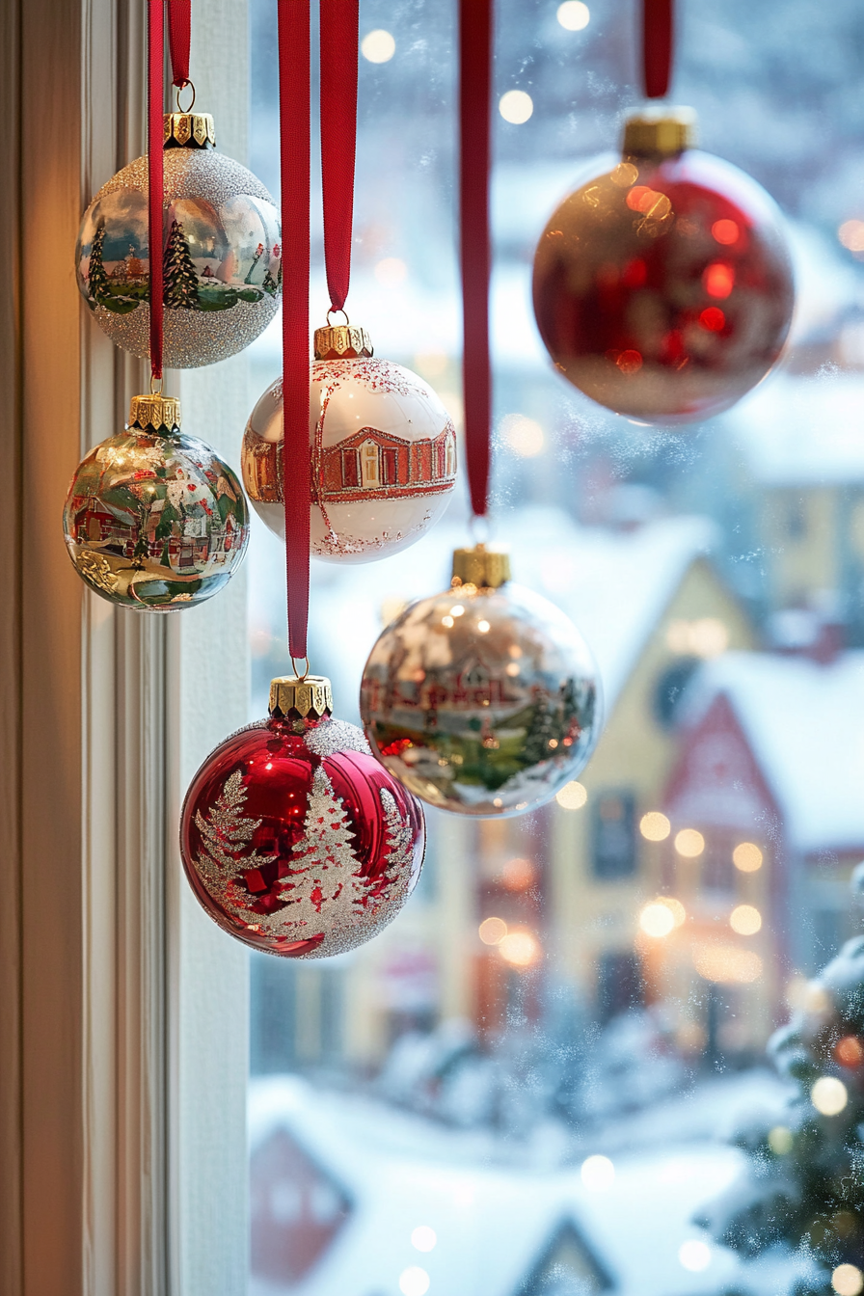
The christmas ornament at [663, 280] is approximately 76 millimeters in width.
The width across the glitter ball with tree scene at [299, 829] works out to 88 millimeters.
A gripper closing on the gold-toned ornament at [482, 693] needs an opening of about 82 millimeters.
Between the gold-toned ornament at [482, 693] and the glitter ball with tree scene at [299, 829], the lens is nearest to the gold-toned ornament.
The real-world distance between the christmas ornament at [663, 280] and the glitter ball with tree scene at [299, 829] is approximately 240 millimeters.
